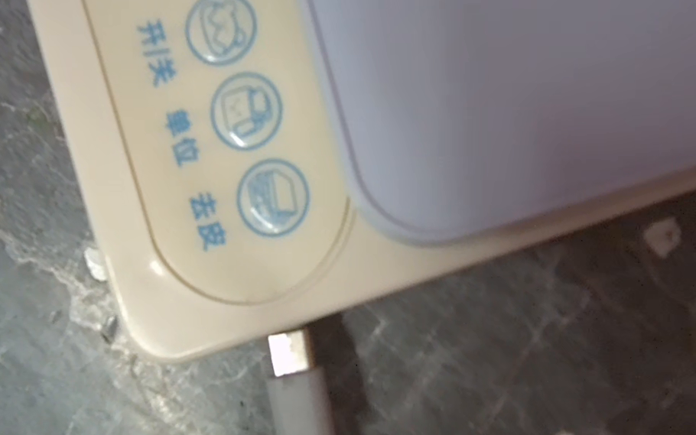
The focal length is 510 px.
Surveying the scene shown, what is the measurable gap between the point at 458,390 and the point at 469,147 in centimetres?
4.9

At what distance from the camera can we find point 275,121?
0.092 m

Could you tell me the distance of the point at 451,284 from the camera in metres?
0.107

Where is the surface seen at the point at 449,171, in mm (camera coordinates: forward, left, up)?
(82, -15, 6)

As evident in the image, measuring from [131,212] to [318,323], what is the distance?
42mm

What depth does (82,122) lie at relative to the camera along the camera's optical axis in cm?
9.0

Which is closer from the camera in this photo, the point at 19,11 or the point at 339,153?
the point at 339,153

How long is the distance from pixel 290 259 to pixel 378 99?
2.8 centimetres

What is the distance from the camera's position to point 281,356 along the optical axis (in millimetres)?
91

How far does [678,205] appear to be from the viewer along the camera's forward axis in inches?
4.32

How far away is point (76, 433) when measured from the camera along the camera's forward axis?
0.339ft

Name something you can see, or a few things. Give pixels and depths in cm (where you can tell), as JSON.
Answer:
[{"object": "electronic scale", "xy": [217, 148], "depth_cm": 9.1}, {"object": "white charging cable", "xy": [302, 424]}]

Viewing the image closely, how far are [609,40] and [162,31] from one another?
0.073 m

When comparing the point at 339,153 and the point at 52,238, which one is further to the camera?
the point at 52,238

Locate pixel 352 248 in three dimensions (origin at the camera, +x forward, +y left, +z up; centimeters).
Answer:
(8.8, 0.0, -0.5)

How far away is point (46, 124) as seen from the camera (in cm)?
11.0

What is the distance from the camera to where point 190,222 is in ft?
0.290
